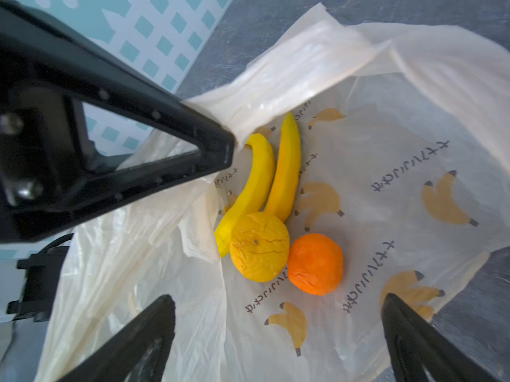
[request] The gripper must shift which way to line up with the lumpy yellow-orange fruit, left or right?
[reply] left
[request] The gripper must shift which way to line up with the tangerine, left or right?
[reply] right
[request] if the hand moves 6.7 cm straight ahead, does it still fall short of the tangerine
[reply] yes
